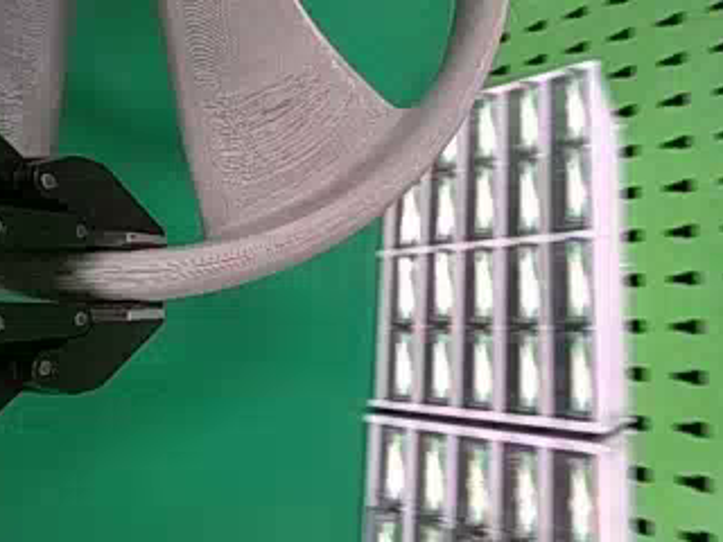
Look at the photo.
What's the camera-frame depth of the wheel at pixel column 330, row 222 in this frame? 0.146 meters
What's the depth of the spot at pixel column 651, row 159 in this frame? 0.539 meters
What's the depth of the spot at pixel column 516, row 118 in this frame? 0.477 meters
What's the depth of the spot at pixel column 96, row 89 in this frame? 0.311 meters
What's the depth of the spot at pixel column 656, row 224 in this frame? 0.524 meters
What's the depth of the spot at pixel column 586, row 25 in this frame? 0.611 meters
